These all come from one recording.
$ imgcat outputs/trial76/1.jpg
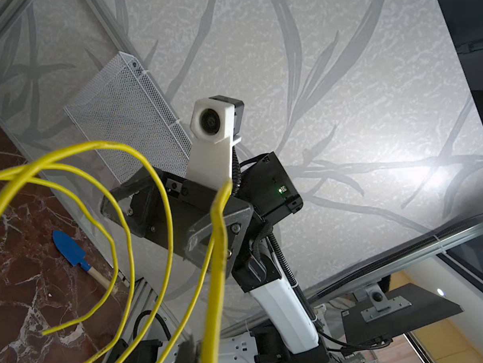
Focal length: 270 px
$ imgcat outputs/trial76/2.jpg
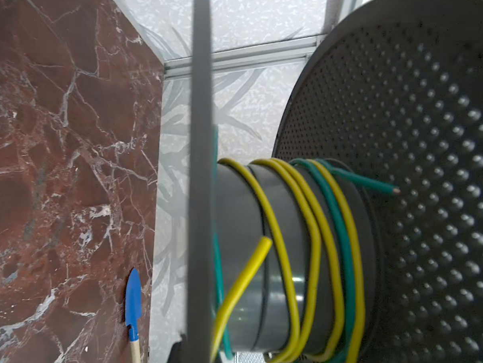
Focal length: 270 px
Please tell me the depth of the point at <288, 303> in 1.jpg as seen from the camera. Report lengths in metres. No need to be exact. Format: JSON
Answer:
{"value_m": 0.40}
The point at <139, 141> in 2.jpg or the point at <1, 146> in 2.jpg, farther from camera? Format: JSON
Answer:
{"value": "point at <139, 141> in 2.jpg"}
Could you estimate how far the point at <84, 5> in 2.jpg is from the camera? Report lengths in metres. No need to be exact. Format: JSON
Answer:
{"value_m": 0.37}
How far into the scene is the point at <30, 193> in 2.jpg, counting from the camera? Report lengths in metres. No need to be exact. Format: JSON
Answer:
{"value_m": 0.28}
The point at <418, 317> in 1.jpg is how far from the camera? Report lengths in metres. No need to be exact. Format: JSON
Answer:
{"value_m": 0.65}
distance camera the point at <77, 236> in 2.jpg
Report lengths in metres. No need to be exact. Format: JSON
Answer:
{"value_m": 0.35}
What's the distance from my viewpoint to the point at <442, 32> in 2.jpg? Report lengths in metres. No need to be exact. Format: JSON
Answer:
{"value_m": 0.08}
